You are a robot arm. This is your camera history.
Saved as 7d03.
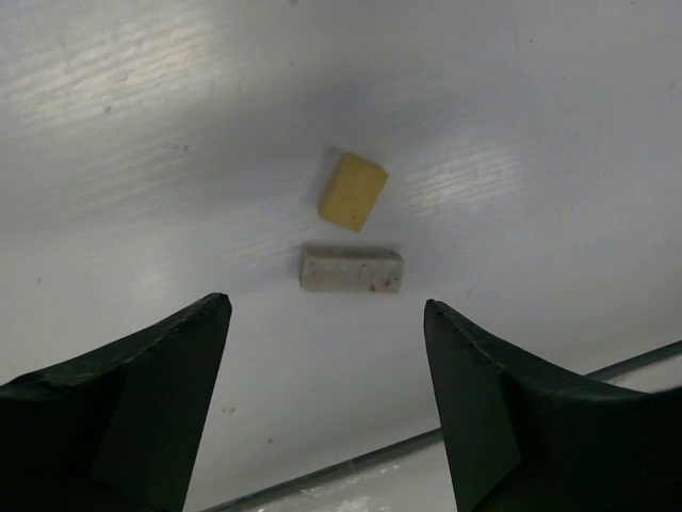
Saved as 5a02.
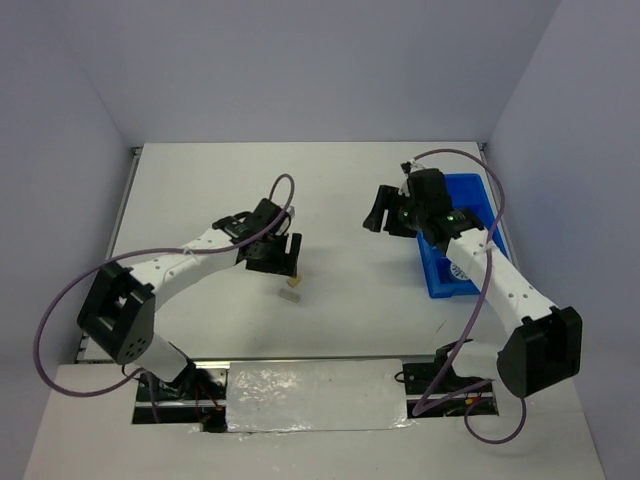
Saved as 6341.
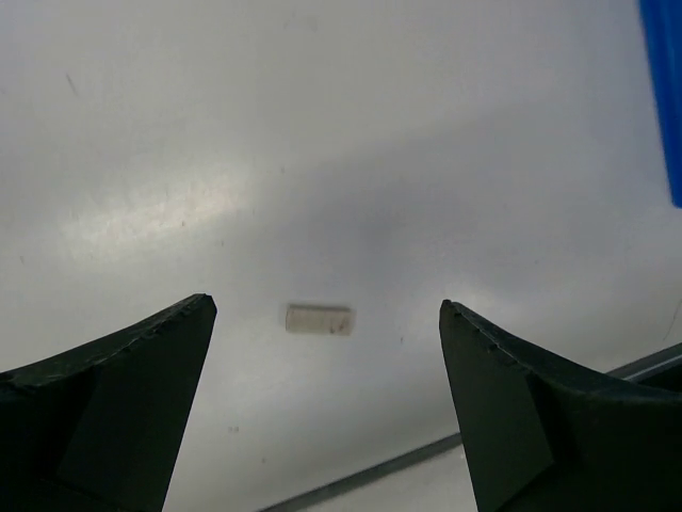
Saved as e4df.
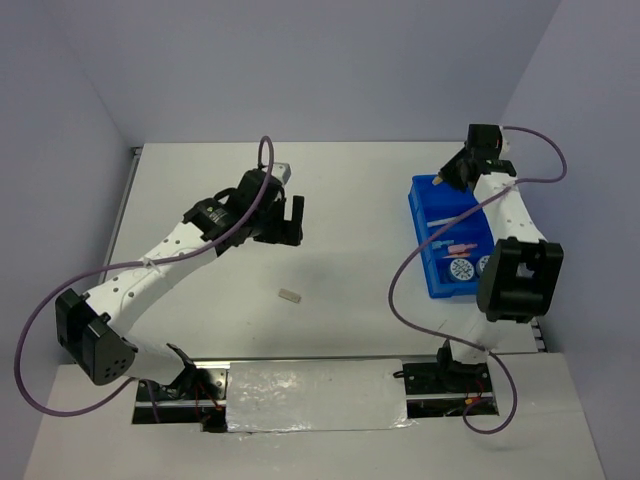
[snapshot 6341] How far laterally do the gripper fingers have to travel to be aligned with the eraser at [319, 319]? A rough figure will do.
13 millimetres to the left
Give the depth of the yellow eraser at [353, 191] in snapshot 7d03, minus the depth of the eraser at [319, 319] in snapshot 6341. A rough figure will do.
-150 millimetres
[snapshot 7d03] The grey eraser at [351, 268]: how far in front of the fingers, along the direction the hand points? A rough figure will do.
approx. 52 millimetres
